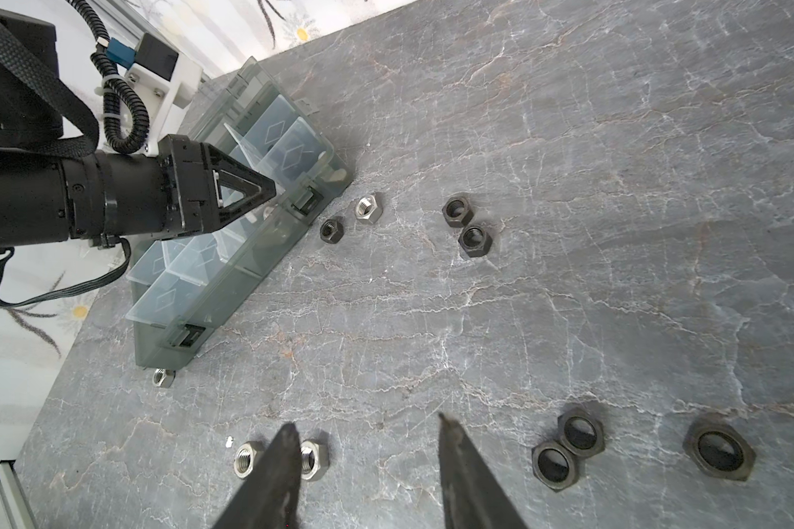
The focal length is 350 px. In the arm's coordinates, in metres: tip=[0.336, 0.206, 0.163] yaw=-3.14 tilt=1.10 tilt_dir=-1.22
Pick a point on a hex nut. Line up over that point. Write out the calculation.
Hex nut: at (714, 445)
Going straight down, the gripper lands at: (505, 450)
Offset right in the image ≈ 0.095 m
Offset up in the image ≈ 0.001 m
Image right, in the arm's axes = (cos(yaw), sin(yaw)) = (cos(-3.14), sin(-3.14)) = (-1.000, -0.002)
Image up, in the arm's axes = (-sin(yaw), cos(yaw)) = (0.002, -1.000)
Move = offset right × image right + offset up × image up = 0.095 × (-1.000, -0.002) + 0.001 × (0.002, -1.000) = (-0.095, -0.001) m
Target = tip + move = (0.336, 0.206) + (-0.095, -0.001) = (0.241, 0.205) m
Length of the move = √((-0.095)² + (-0.001)²) = 0.095 m
Lined up before the move (within 0.02 m)? 0.095 ≥ 0.02, so no
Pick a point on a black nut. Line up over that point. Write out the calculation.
Black nut: at (475, 240)
Going straight down, the gripper lands at: (505, 450)
Offset right in the image ≈ 0.006 m, after correcting for the viewing angle (in raw pixels, the point is left of the landing spot)
Offset up in the image ≈ 0.129 m
Image right, in the arm's axes = (cos(yaw), sin(yaw)) = (cos(-3.14), sin(-3.14)) = (-1.000, -0.002)
Image up, in the arm's axes = (-sin(yaw), cos(yaw)) = (0.002, -1.000)
Move = offset right × image right + offset up × image up = 0.006 × (-1.000, -0.002) + 0.129 × (0.002, -1.000) = (-0.006, -0.129) m
Target = tip + move = (0.336, 0.206) + (-0.006, -0.129) = (0.330, 0.077) m
Length of the move = √((-0.006)² + (-0.129)²) = 0.129 m
Lined up before the move (within 0.02 m)? 0.129 ≥ 0.02, so no
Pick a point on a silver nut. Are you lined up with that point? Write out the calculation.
Silver nut: at (315, 462)
Going straight down, the gripper lands at: (505, 450)
Offset right in the image ≈ -0.133 m
Offset up in the image ≈ -0.006 m
Image right, in the arm's axes = (cos(yaw), sin(yaw)) = (cos(-3.14), sin(-3.14)) = (-1.000, -0.002)
Image up, in the arm's axes = (-sin(yaw), cos(yaw)) = (0.002, -1.000)
Move = offset right × image right + offset up × image up = -0.133 × (-1.000, -0.002) + (-0.006) × (0.002, -1.000) = (0.133, 0.006) m
Target = tip + move = (0.336, 0.206) + (0.133, 0.006) = (0.469, 0.212) m
Length of the move = √(0.133² + 0.006²) = 0.133 m
Lined up (within 0.02 m)? 0.133 ≥ 0.02, so no
